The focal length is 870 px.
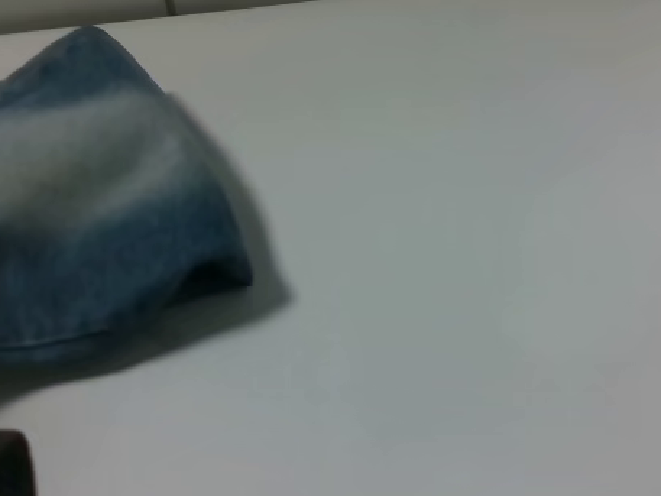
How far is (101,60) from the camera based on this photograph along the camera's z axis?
0.569 meters

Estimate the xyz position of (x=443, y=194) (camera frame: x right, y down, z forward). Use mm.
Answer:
(67, -32, 518)

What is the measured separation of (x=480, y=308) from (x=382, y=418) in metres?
0.084

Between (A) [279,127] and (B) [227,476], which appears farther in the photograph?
(A) [279,127]

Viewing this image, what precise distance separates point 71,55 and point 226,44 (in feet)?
0.397

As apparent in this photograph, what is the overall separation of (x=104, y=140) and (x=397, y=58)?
219 millimetres

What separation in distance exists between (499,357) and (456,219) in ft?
0.327

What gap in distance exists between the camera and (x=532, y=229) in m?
0.491

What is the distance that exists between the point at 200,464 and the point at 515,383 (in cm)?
15.6

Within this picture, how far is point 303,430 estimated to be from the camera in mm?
417

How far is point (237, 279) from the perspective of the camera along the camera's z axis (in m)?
0.480

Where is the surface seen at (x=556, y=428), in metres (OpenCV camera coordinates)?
(0.105, 0.084, 0.405)

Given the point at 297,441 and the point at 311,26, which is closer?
the point at 297,441

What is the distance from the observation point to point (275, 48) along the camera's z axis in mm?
641

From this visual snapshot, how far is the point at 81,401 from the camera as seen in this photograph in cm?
44.0

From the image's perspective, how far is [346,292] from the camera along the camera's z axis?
47.3 cm

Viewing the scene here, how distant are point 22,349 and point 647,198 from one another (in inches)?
13.74

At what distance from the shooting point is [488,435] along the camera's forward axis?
1.331 ft

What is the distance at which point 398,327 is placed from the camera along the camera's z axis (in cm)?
45.3

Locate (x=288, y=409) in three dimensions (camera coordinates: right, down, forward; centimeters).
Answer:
(-2.1, 7.9, 42.5)
